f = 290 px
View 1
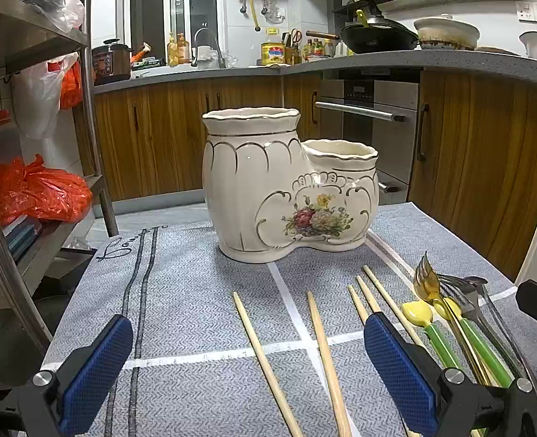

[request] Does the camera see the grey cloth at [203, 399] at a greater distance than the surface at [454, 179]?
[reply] No.
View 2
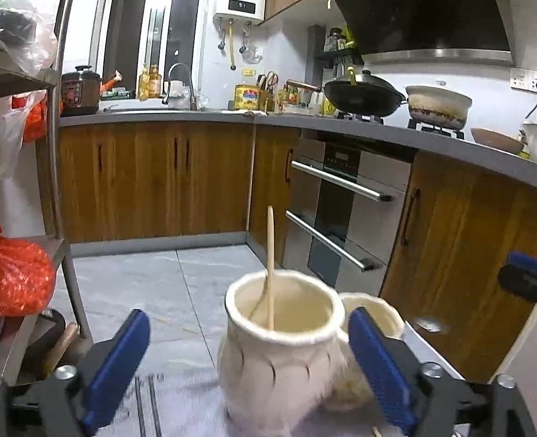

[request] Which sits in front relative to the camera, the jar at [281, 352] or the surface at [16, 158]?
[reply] Closer: the jar at [281, 352]
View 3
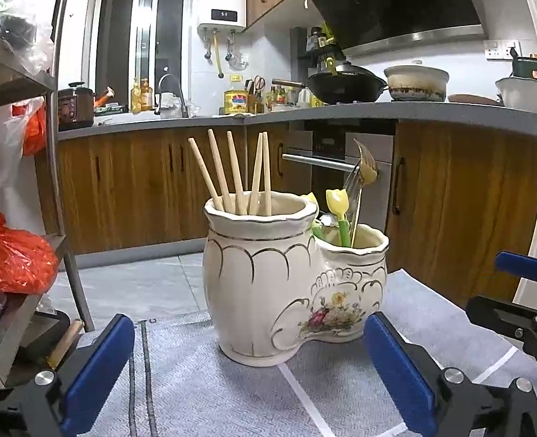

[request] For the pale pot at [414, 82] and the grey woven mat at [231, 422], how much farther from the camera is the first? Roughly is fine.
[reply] Roughly 62 cm.
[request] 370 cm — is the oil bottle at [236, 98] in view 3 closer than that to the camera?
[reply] Yes.
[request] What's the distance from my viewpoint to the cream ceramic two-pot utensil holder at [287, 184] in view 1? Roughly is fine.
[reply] The depth is 23 cm.
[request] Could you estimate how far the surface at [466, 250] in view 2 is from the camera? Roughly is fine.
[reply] Depth: 52 cm.
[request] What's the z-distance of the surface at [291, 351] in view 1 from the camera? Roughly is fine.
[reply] Depth: 17 cm.
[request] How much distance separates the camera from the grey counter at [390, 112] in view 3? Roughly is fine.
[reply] The depth is 65 cm.
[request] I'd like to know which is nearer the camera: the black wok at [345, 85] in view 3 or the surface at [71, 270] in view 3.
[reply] Going with the surface at [71, 270] in view 3.
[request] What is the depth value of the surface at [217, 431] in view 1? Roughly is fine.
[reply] Maybe 12 cm.
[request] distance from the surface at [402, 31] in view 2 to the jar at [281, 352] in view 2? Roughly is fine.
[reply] I'd say 144 cm.
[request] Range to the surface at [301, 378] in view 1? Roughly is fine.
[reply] 15 cm.
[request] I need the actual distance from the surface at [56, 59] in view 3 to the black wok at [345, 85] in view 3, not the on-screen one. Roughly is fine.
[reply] 105 cm
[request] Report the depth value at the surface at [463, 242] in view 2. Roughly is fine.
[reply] I'd say 52 cm.
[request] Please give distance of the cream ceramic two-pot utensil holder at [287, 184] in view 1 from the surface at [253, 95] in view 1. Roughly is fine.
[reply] Roughly 146 cm.
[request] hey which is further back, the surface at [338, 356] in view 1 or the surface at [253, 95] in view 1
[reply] The surface at [253, 95] in view 1, I'd say.
